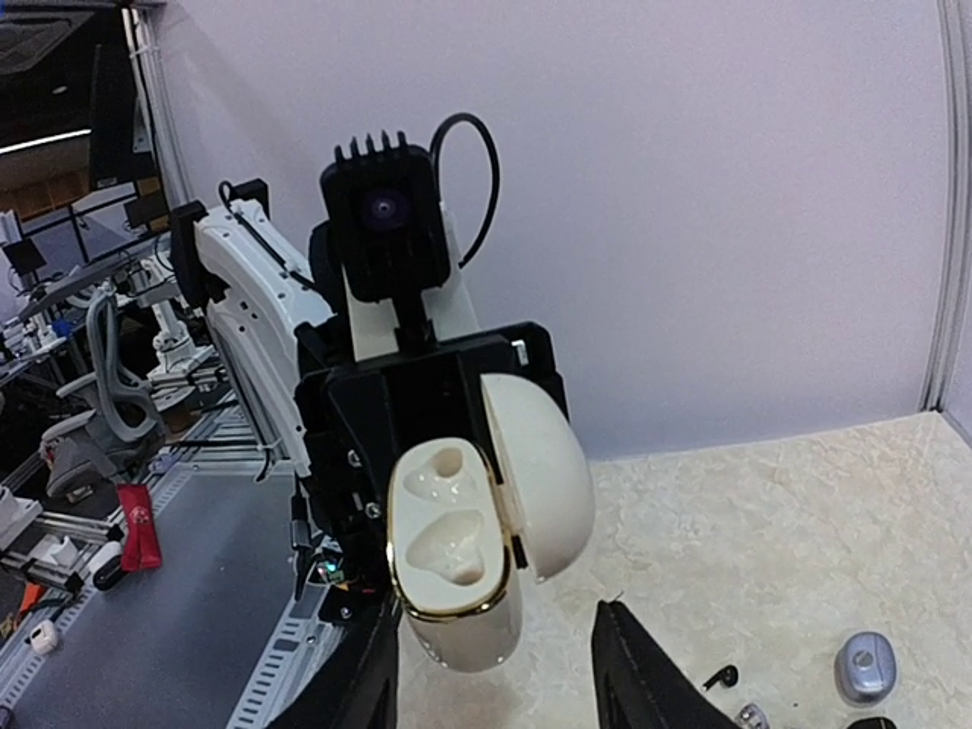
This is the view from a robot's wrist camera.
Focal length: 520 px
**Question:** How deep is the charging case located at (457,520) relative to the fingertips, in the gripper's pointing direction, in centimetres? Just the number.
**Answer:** 1.3

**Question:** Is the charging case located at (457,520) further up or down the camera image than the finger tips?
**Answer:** up

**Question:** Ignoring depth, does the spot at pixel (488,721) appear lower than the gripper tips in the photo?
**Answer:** yes

